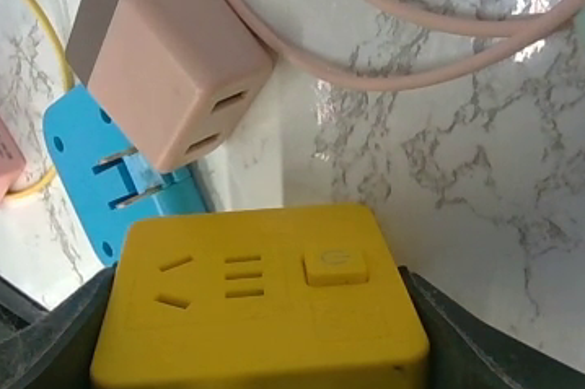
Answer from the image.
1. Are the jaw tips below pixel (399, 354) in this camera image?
no
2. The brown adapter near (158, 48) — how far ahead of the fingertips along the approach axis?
4.0 centimeters
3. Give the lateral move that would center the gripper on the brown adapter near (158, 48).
left: 2.4 centimeters
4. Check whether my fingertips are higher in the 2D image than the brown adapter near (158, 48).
no
